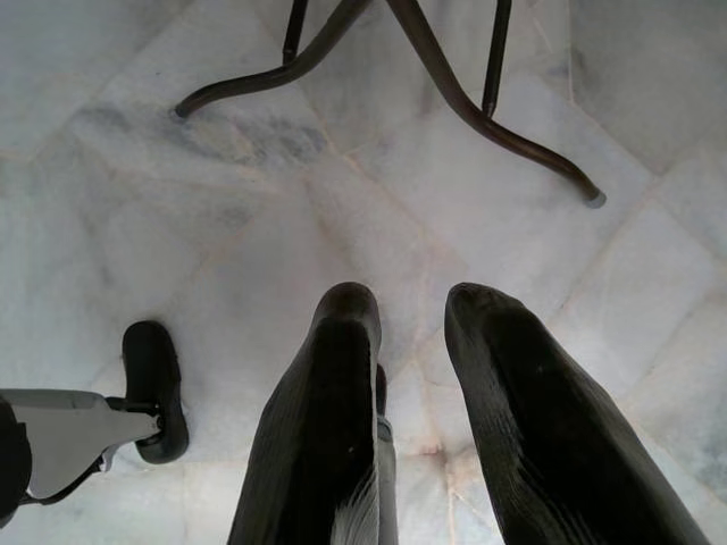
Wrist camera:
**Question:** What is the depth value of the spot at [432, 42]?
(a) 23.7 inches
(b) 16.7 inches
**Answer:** (b)

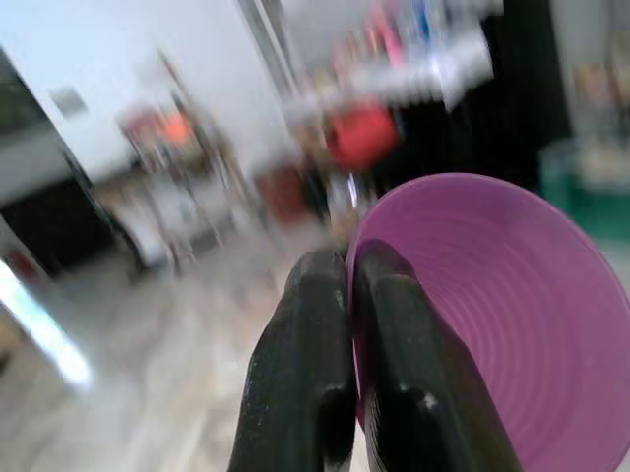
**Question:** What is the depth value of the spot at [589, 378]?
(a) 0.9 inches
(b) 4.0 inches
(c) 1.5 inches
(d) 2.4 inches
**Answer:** (b)

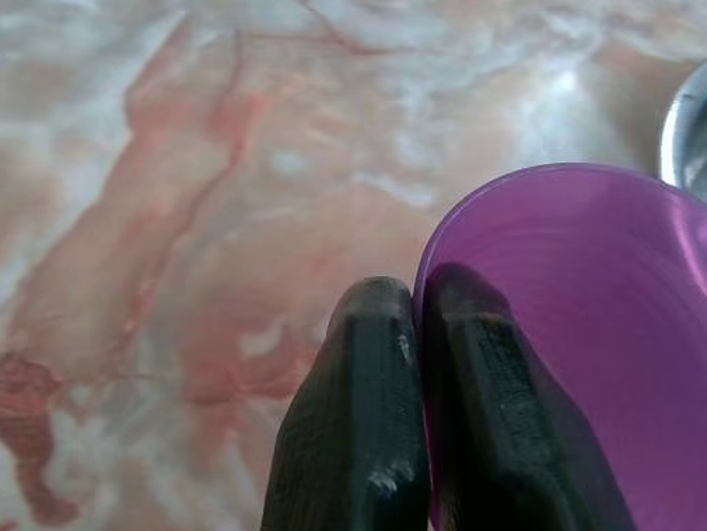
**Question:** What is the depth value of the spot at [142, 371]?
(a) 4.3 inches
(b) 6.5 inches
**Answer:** (b)

